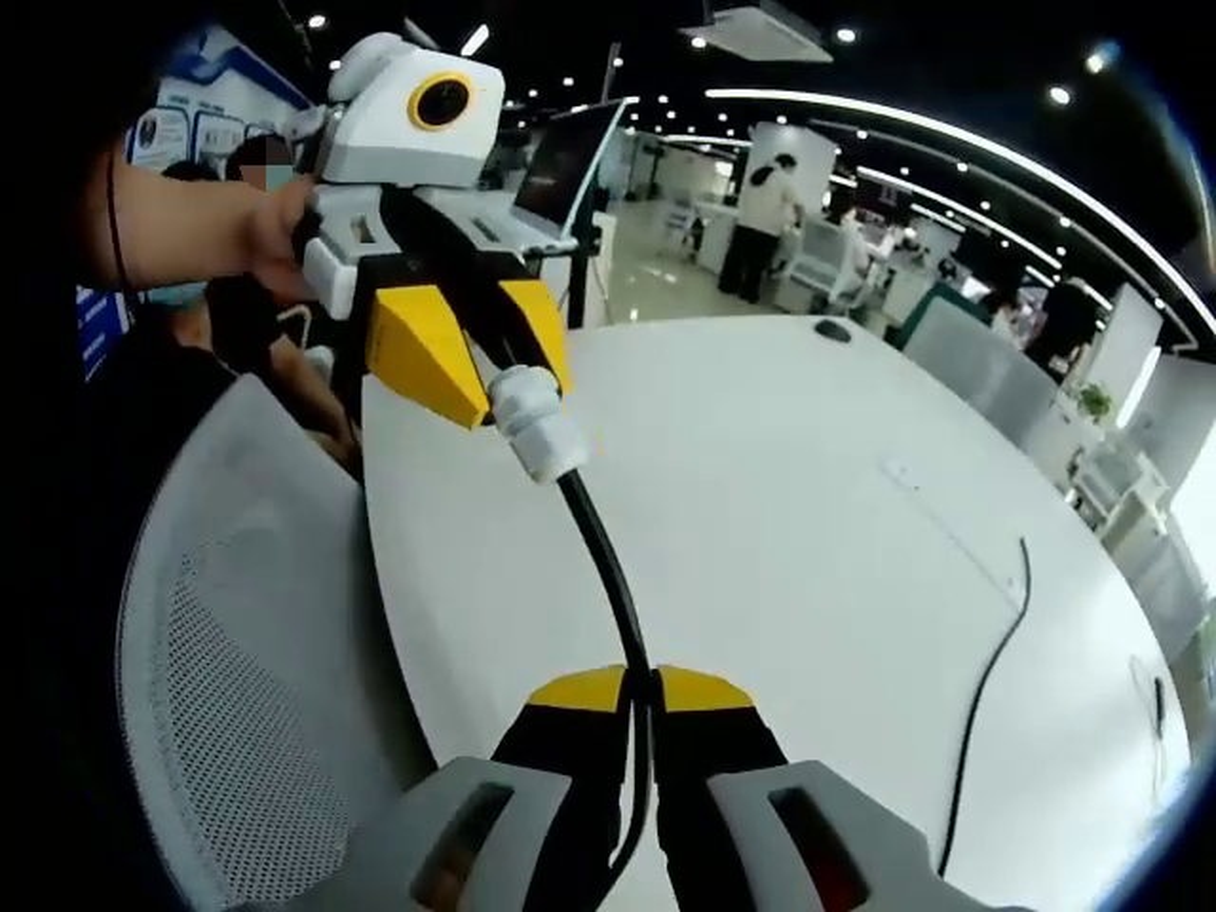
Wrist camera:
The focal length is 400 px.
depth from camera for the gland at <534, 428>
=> 0.10 m
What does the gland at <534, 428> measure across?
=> 0.02 m
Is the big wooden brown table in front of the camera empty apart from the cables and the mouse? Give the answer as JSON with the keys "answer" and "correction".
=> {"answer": "It is mostly clear, with only a few small things lying on it.", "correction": "The table top is white, not wooden brown."}
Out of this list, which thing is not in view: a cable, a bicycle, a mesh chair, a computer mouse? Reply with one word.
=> Bicycle
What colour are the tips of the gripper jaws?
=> The tips of the gripper jaws are yellow.
